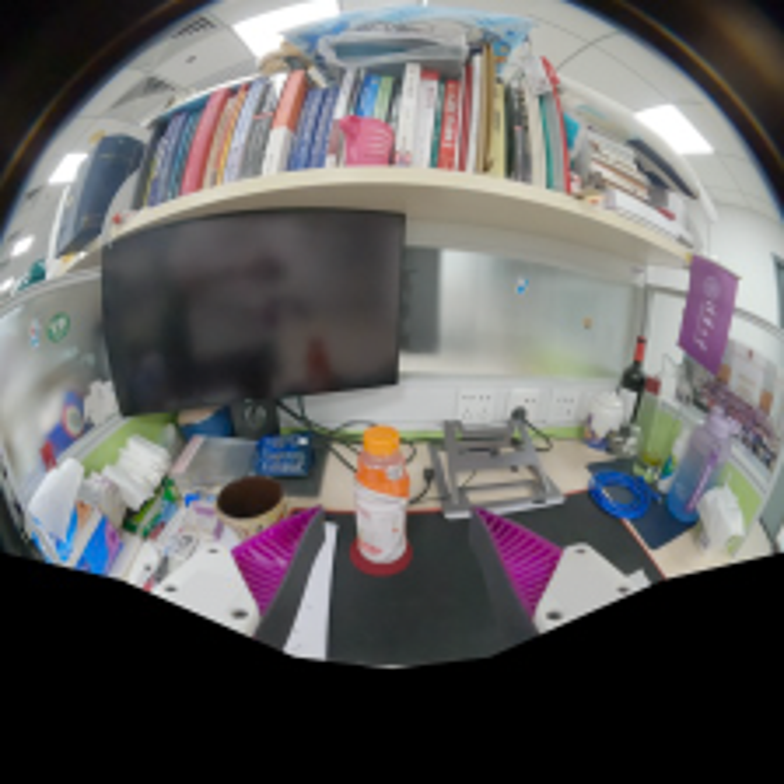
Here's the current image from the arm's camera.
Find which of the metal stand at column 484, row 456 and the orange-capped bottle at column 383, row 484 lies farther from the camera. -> the metal stand
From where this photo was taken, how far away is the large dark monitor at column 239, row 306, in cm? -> 42.9 cm
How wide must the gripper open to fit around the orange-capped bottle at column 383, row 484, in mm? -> 55 mm
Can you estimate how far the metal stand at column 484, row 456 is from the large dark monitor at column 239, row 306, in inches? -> 19.7 in
